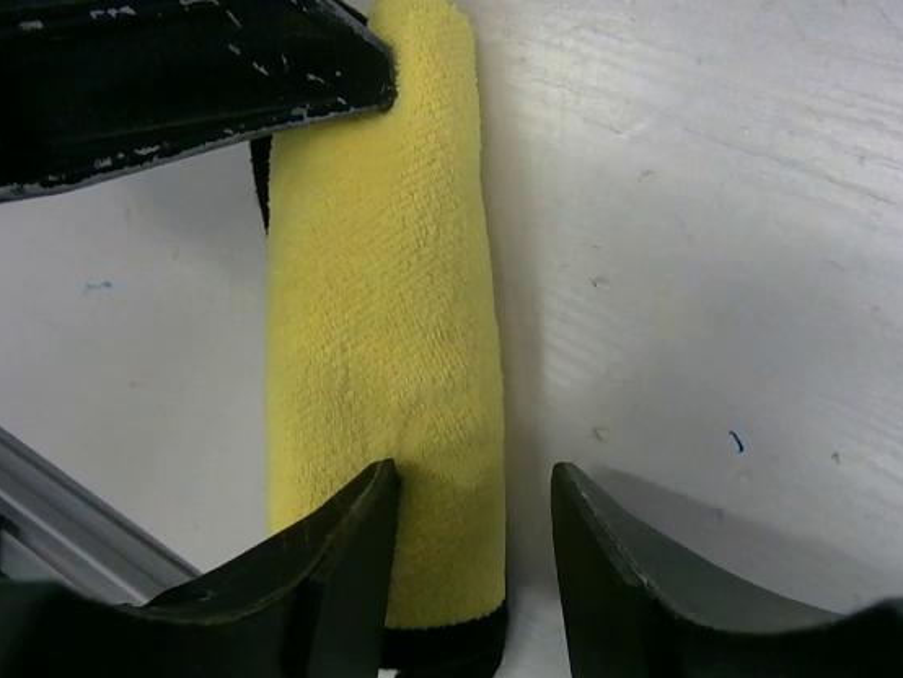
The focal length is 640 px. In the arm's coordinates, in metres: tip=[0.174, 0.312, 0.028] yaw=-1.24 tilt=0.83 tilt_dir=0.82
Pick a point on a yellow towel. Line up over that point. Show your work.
Yellow towel: pixel (380, 308)
Where the gripper would land: (473, 478)
Gap right in the picture ≈ -0.018 m
Gap up in the picture ≈ 0.039 m
Picture right, in the arm's axes = (cos(yaw), sin(yaw)) = (cos(-1.24), sin(-1.24)) = (0.325, -0.946)
Picture up, in the arm's axes = (-sin(yaw), cos(yaw)) = (0.946, 0.325)
Move = gap right × picture right + gap up × picture up = -0.018 × (0.325, -0.946) + 0.039 × (0.946, 0.325) = (0.031, 0.030) m
Target = tip + move = (0.174, 0.312) + (0.031, 0.030) = (0.205, 0.342) m
Length of the move = √(0.031² + 0.030²) = 0.043 m
Lined up before moving (within 0.02 m)? 0.043 ≥ 0.02, so no
